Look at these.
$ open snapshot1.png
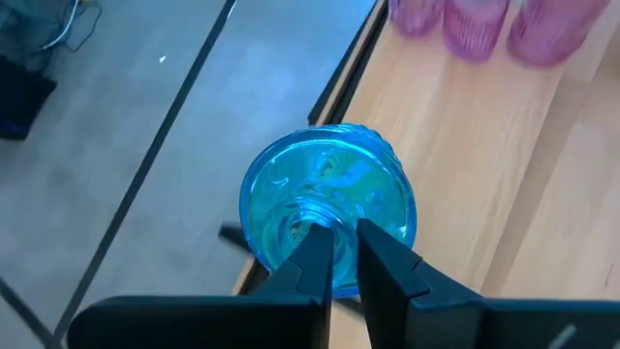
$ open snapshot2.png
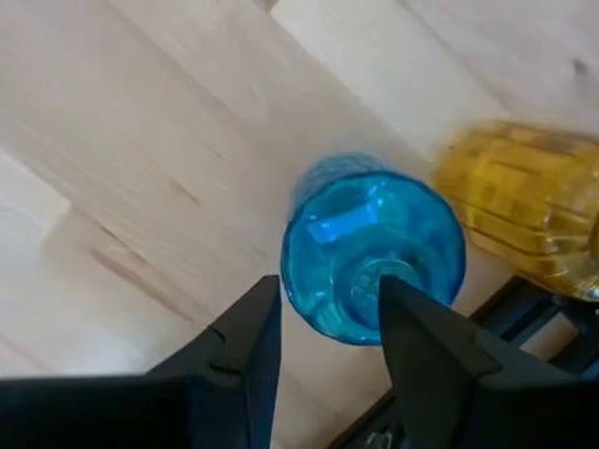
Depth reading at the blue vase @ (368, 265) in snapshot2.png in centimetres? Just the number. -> 11.5
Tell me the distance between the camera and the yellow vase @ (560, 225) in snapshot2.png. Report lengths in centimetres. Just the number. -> 12.7
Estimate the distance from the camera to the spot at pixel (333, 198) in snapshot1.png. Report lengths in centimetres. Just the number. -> 11.3
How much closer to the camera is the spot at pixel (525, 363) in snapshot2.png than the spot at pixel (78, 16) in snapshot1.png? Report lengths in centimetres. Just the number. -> 204.3
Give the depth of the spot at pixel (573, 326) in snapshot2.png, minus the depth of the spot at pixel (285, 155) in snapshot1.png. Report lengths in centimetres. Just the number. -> 8.5
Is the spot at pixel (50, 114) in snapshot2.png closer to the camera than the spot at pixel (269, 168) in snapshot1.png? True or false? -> False
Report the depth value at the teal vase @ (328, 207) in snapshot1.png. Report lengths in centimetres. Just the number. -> 10.7
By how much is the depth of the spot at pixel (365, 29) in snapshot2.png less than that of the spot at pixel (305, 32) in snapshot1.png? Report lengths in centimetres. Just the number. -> 128.6
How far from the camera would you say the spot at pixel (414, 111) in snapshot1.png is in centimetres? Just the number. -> 35.0
